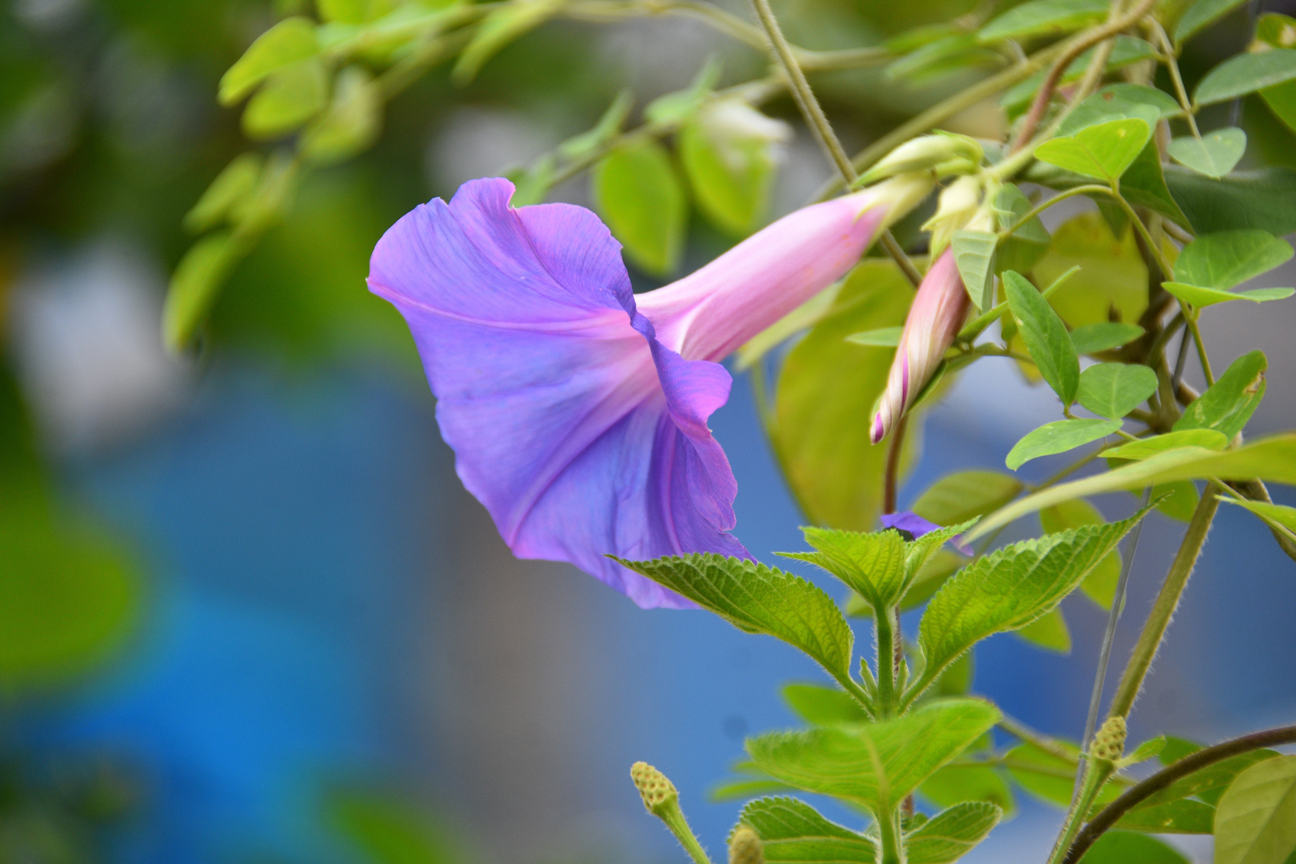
### Camera-to-green stem seen at 1163,606 range?
A. 10.5 cm
B. 17.5 cm
B. 17.5 cm

